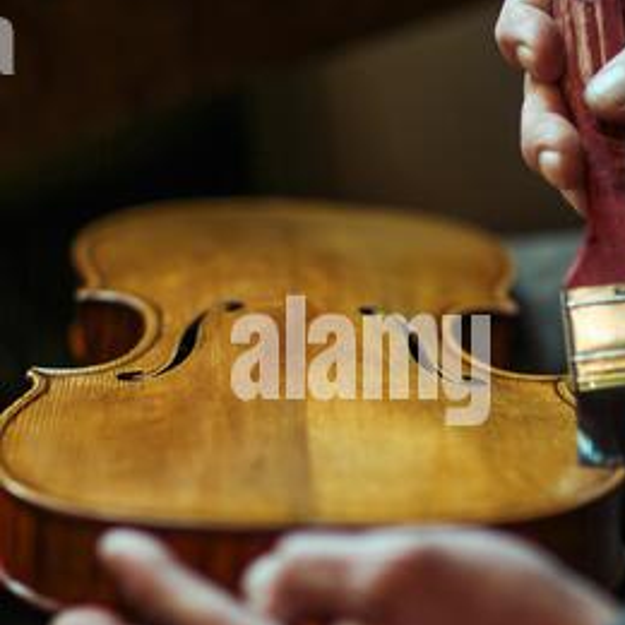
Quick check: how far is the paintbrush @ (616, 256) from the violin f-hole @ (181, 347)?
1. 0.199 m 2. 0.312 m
1.
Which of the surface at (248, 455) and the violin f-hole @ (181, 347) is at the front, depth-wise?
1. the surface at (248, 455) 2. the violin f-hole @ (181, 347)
1.
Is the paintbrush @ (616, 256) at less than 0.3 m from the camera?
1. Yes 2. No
2.
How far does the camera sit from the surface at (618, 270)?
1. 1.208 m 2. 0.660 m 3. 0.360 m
2.
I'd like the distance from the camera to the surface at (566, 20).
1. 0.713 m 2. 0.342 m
1.
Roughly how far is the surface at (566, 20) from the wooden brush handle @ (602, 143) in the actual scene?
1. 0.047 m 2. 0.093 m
1.
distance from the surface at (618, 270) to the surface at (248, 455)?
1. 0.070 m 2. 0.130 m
2.
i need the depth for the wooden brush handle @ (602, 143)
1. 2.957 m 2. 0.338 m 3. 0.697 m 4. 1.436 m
3.
